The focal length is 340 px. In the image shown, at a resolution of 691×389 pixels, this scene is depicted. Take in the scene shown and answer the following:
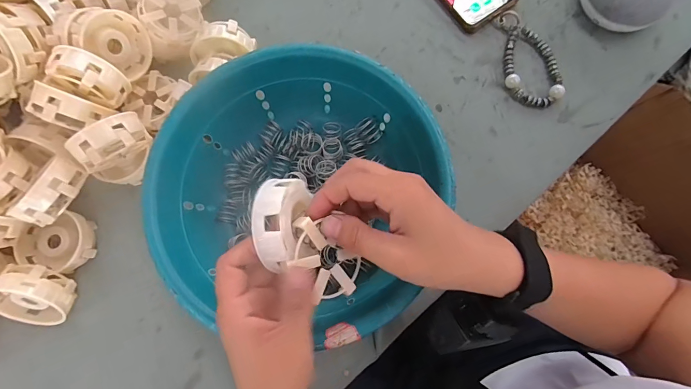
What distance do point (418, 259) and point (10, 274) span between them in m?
0.366

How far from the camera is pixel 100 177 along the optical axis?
1.203 feet

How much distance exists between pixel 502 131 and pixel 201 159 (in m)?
0.332

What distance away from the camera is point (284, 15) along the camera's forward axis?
43.2 cm

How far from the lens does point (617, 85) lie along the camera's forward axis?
40.3 cm

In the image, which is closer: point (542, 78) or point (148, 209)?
point (148, 209)

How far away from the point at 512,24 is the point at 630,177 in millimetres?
758

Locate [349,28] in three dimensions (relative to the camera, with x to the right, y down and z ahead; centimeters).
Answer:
(0.5, -20.4, 42.4)

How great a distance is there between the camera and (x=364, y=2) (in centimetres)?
42.9

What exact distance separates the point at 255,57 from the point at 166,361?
316mm

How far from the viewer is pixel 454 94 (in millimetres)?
408

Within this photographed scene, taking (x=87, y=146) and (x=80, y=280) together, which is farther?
(x=80, y=280)

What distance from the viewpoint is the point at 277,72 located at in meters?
0.342

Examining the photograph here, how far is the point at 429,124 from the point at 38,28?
38.3cm

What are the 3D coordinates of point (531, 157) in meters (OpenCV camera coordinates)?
(0.213, -0.042, 0.394)

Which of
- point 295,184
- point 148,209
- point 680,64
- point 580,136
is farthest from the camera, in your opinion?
point 680,64

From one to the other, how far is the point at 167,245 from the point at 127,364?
0.498ft

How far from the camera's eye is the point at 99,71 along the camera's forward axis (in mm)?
324

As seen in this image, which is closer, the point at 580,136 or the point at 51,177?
the point at 51,177

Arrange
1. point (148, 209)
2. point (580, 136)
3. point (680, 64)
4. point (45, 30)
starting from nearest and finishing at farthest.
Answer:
point (148, 209), point (45, 30), point (580, 136), point (680, 64)

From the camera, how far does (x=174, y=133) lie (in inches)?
12.28

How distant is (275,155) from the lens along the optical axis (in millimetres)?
369

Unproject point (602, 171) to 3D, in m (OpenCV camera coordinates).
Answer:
(0.712, -0.062, 0.953)
